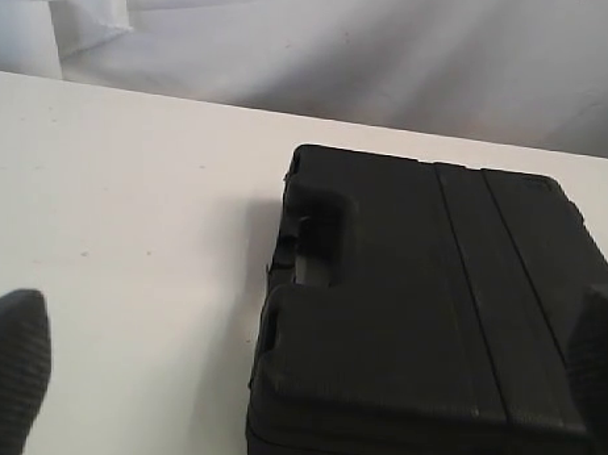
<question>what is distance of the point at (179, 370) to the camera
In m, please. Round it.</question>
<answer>0.38 metres</answer>
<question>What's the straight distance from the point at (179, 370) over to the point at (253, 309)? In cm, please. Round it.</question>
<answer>7 centimetres</answer>
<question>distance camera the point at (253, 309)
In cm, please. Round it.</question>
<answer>43 centimetres</answer>
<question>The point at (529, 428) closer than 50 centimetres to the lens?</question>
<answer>Yes</answer>
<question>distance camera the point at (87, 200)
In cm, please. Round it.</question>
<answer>51 centimetres</answer>
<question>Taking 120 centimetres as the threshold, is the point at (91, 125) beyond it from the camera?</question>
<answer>No</answer>
